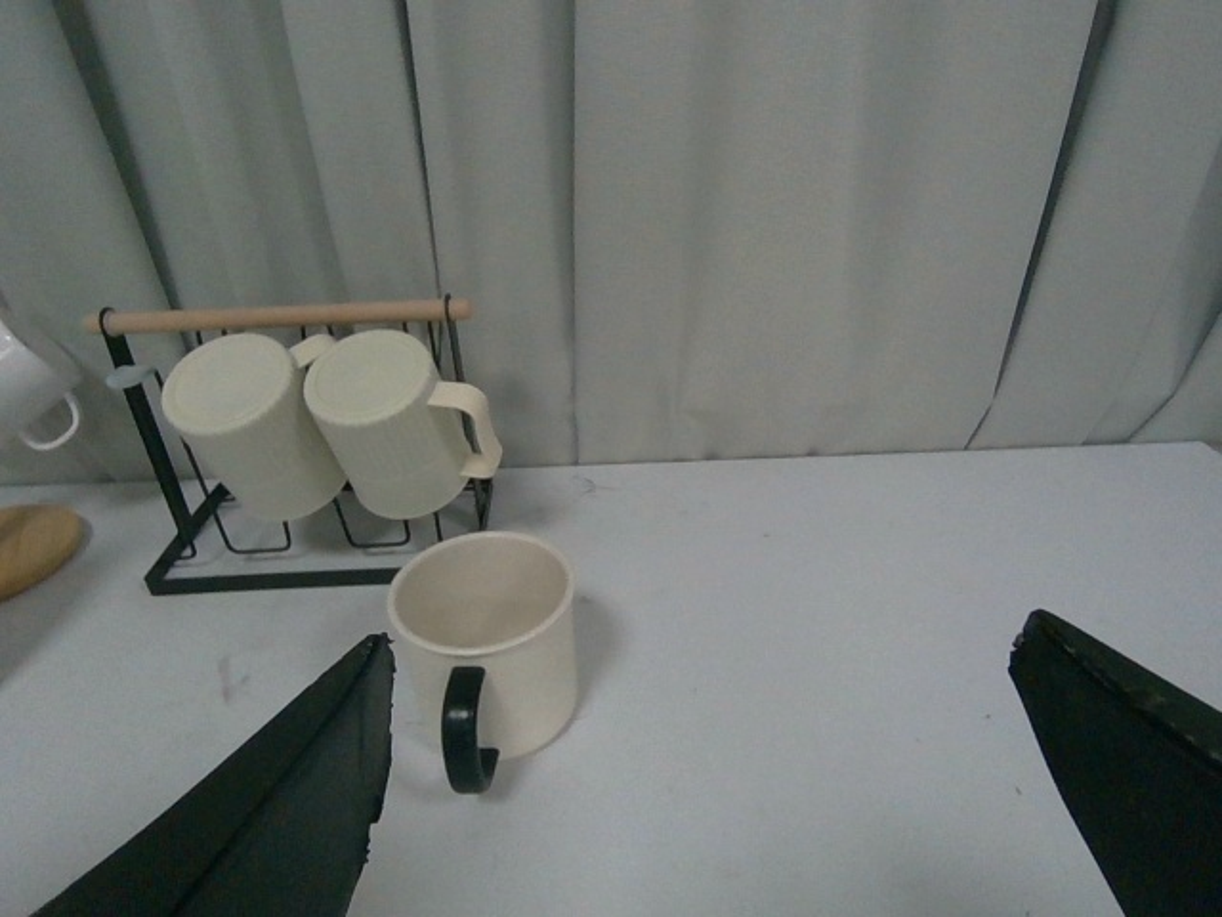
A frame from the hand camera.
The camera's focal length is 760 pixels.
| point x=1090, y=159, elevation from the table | 247 millimeters. |
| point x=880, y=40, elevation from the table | 320 millimeters. |
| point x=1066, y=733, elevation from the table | 262 millimeters. |
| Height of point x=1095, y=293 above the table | 151 millimeters. |
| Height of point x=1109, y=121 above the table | 270 millimeters. |
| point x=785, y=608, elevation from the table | 0 millimeters. |
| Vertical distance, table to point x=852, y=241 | 195 millimeters. |
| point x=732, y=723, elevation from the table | 0 millimeters. |
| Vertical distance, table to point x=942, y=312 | 139 millimeters. |
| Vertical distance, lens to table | 336 millimeters. |
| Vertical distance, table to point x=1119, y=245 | 188 millimeters. |
